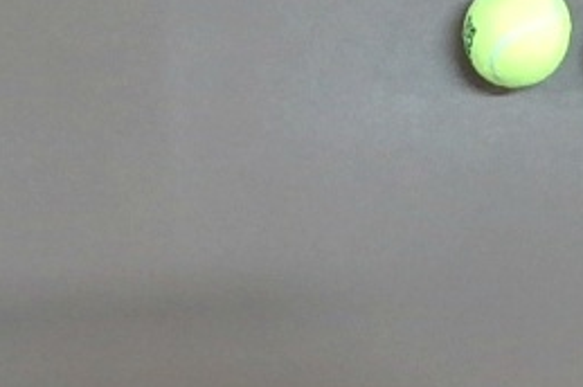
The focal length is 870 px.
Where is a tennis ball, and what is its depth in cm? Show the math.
Location: (516, 21)
Endpoints: (462, 31), (570, 31)
Span in the image = 570 − 462 = 108 px
True span ≈ 6.7 cm
Depth = focal length × true span / span in the image = 870 × 6.7 / 108 = 54.0 cm
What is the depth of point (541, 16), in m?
0.529
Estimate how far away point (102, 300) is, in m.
0.627
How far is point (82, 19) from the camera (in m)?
0.592
